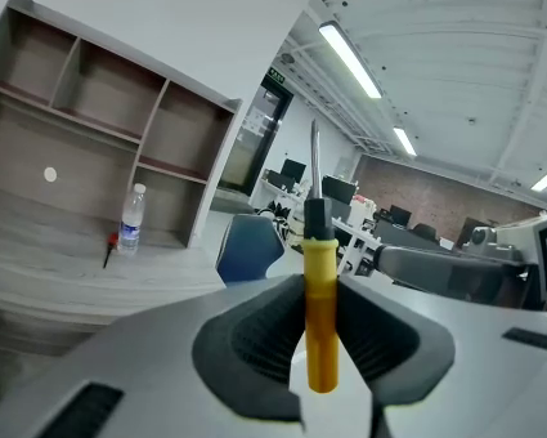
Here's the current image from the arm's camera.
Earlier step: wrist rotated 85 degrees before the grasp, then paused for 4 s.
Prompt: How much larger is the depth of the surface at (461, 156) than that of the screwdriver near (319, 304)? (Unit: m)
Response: 2.46

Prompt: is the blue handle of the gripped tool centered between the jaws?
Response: The handle is between the jaws, but it's yellow, not blue.

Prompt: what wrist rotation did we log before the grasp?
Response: The wrist was rotated 85 degrees before the grasp.

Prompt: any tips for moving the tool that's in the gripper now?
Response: Keep a firm grip on the handle and move slowly, with the metal shaft clear of people and other objects.

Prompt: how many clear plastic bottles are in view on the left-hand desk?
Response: There is one clear plastic bottle on that desk.

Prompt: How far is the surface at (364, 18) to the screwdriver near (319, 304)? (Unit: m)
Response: 2.37

